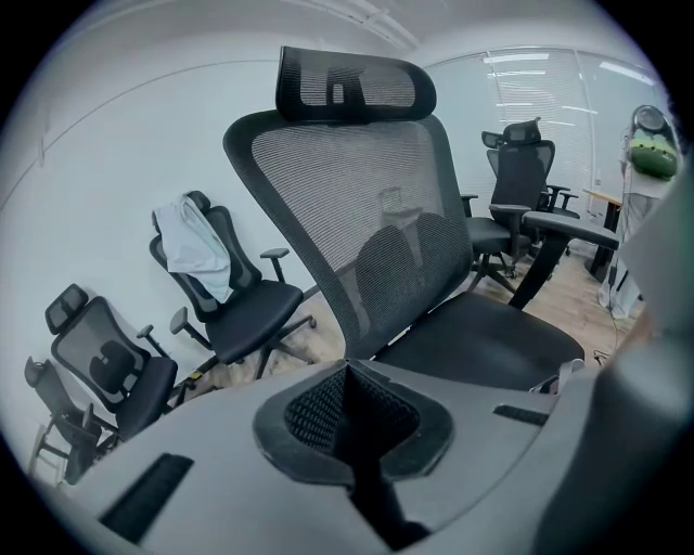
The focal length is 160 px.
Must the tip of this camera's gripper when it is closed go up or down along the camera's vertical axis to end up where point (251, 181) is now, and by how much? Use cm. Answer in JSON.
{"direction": "up", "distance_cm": 19.0}

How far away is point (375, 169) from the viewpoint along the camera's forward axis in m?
0.28

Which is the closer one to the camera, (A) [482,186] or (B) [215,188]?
(B) [215,188]

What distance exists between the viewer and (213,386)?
778 millimetres

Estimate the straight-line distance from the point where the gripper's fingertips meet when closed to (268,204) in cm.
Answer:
21.9

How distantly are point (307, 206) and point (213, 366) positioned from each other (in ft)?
4.91

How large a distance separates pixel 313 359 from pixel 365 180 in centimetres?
96.9

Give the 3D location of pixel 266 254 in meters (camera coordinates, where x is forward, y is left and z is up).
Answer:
(0.840, 0.436, 0.141)

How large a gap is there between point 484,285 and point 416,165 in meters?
1.12

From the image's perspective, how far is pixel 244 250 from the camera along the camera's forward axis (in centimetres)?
100.8

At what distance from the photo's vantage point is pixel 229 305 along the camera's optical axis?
0.86 metres

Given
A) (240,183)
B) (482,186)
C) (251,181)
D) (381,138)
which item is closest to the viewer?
(251,181)

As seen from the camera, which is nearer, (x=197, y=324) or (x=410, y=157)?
(x=410, y=157)

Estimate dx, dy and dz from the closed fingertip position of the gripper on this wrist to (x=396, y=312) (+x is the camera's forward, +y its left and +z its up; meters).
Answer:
(0.222, -0.098, -0.016)

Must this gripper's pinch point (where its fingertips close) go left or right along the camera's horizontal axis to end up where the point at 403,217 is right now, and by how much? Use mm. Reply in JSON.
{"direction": "right", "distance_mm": 109}

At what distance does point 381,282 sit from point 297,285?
115.8 centimetres

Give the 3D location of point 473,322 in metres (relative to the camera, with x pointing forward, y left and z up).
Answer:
(0.387, -0.359, -0.121)

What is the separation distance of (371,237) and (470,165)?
221.4 cm

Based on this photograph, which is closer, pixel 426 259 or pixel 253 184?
pixel 253 184

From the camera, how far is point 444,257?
369 millimetres

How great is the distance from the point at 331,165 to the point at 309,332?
1.07 meters

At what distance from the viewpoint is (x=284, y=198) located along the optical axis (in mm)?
219

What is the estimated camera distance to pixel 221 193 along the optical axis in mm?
818

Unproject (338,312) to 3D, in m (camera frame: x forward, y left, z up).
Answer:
(0.260, 0.011, -0.053)

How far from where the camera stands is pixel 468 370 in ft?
0.96

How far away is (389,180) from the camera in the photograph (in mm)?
289

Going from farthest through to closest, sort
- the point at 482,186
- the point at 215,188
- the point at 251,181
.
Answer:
the point at 482,186, the point at 215,188, the point at 251,181
